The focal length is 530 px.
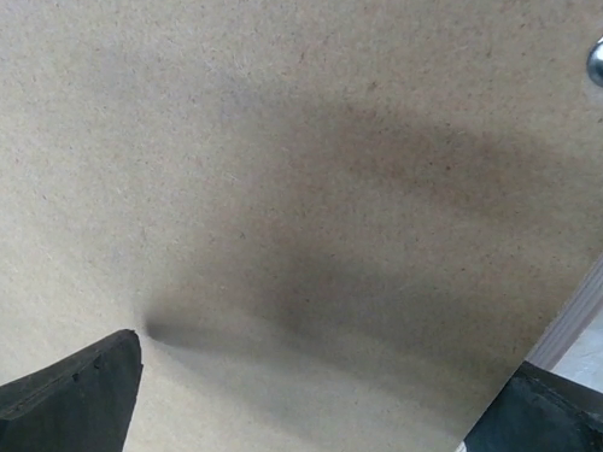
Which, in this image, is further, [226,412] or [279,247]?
[226,412]

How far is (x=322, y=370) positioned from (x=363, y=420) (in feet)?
0.075

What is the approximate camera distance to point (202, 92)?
10.9 cm

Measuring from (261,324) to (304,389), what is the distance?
2.8cm

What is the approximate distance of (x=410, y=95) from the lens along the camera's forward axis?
3.60 inches

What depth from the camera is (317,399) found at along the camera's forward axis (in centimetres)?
15.8

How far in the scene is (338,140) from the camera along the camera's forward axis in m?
0.102

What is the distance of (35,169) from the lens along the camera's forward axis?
0.150 meters

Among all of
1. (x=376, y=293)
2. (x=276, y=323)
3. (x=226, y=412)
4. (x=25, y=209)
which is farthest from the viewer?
(x=226, y=412)

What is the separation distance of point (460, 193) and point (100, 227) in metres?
0.103

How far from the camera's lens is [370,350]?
5.19 inches

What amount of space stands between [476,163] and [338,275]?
1.68 inches

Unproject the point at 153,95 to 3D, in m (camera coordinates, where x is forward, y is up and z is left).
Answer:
(0.115, 0.028, 0.032)

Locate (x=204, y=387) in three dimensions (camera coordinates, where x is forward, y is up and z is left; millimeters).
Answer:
(182, -57, 34)

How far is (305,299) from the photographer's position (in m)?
0.131

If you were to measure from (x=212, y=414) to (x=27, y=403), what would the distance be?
11.4cm

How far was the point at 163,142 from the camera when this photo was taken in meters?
0.122

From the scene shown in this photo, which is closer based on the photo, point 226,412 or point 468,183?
point 468,183

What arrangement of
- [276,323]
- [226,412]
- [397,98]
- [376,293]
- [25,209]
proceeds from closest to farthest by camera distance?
1. [397,98]
2. [376,293]
3. [276,323]
4. [25,209]
5. [226,412]

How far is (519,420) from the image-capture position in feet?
0.325

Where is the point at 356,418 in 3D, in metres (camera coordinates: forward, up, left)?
(0.155, -0.058, -0.017)

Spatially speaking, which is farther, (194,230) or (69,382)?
(194,230)

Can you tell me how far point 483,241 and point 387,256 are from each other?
21 mm
